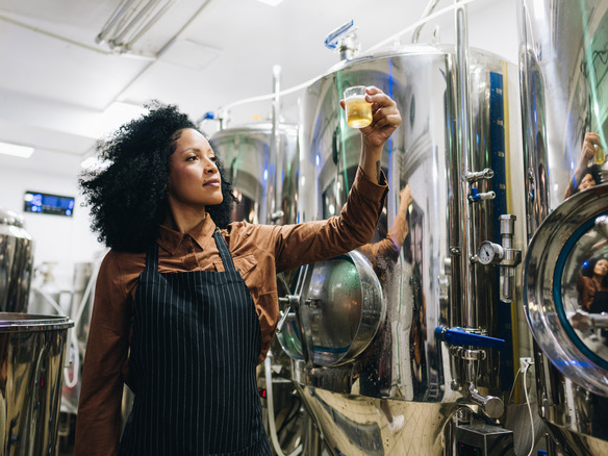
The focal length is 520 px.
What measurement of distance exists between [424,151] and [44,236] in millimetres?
6463

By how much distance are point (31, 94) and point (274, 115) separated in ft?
11.4

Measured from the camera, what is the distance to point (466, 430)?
137cm

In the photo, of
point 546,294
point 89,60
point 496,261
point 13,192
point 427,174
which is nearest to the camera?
point 546,294

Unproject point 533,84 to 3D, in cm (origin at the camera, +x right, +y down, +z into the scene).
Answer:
(55, -34, 127)

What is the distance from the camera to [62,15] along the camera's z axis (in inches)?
129

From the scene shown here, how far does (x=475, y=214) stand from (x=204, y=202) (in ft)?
2.65

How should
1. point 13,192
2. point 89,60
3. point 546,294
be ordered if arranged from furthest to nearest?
point 13,192, point 89,60, point 546,294

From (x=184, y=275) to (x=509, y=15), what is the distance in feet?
8.14

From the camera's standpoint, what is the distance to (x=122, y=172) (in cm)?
156

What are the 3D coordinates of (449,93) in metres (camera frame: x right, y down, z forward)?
(0.45, -0.42, 1.63)

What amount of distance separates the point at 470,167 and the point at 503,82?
359 millimetres

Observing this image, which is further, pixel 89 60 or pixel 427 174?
pixel 89 60

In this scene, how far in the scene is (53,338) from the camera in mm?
1262

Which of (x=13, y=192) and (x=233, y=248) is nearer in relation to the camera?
(x=233, y=248)

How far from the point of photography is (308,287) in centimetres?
174

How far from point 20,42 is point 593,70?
3.81 metres

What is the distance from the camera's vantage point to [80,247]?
7078 millimetres

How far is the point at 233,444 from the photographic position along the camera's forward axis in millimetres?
1300

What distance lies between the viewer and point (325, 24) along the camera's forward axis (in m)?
3.37

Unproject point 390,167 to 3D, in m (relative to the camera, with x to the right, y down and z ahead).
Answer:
(0.27, -0.19, 1.64)

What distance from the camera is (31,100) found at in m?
4.71

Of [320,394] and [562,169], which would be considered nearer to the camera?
[562,169]
